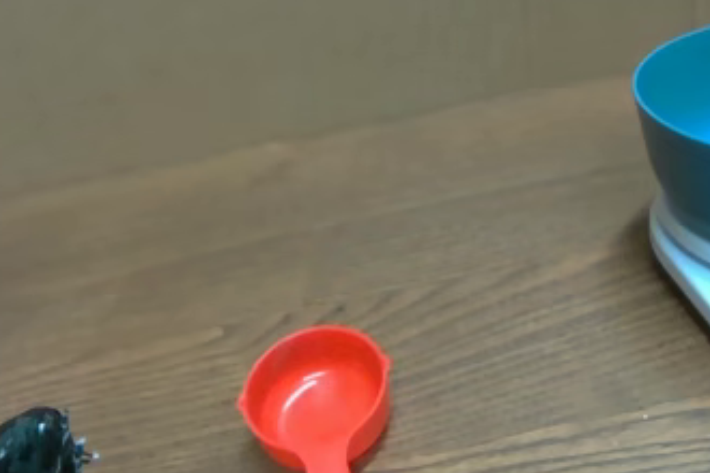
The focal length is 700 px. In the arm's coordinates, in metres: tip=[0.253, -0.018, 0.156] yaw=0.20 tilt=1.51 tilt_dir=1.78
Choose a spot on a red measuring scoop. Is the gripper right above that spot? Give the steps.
Red measuring scoop: pixel (313, 403)
Going straight down, the gripper lands: below the image
Error right in the image ~ -0.073 m
Error up in the image ~ 0.169 m
Image right, in the arm's axes = (cos(yaw), sin(yaw)) = (cos(0.20), sin(0.20)) = (0.980, 0.199)
Image up, in the arm's axes = (-sin(yaw), cos(yaw)) = (-0.199, 0.980)
Move = error right * image right + error up * image up = -0.073 * (0.980, 0.199) + 0.169 * (-0.199, 0.980) = (-0.105, 0.151) m
New position = tip + move = (0.253, -0.018) + (-0.105, 0.151) = (0.148, 0.133) m
Distance to move = sqrt((-0.105)**2 + 0.151**2) = 0.184 m
Lined up (within 0.02 m)? 0.184 >= 0.02, so no
